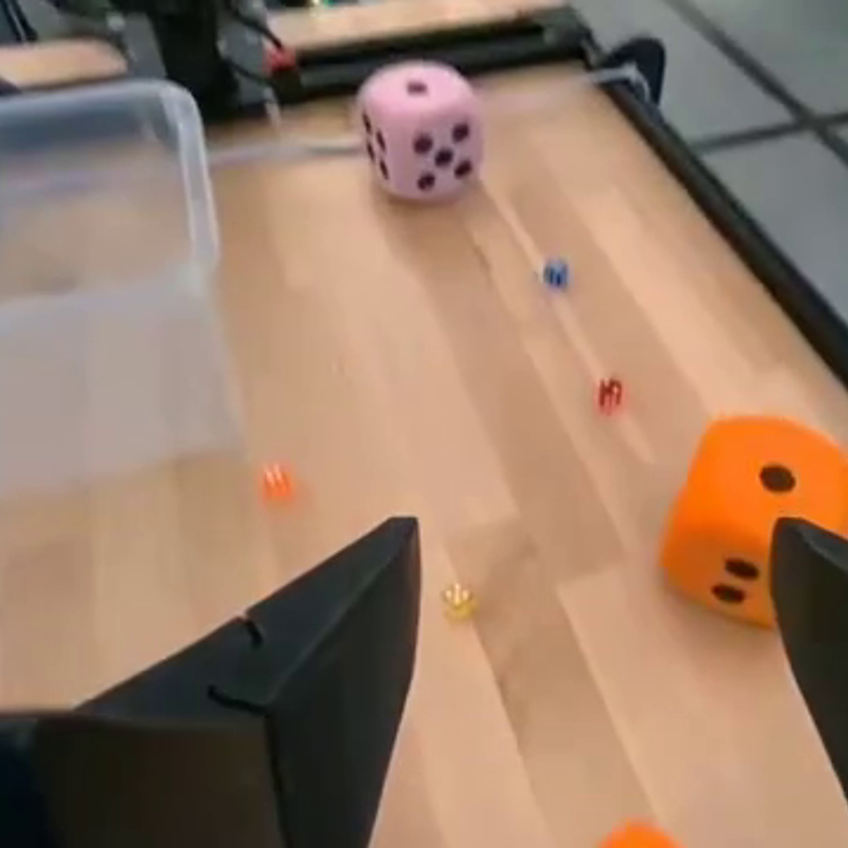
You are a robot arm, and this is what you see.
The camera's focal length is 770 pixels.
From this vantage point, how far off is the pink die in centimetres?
57.0
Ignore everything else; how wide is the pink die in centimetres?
9.3
